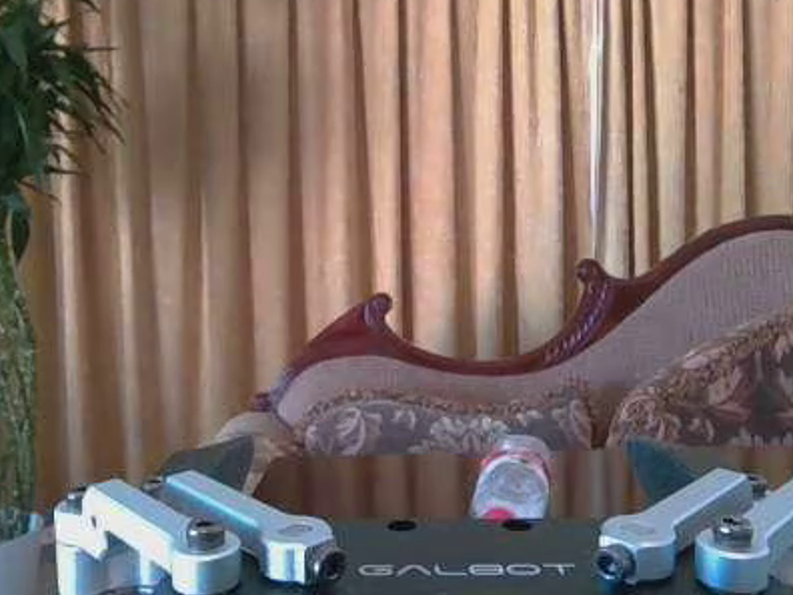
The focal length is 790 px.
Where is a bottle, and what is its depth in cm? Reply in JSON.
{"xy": [511, 479], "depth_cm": 68.2}
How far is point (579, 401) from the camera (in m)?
1.891
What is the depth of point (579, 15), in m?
2.567
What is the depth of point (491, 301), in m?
2.623
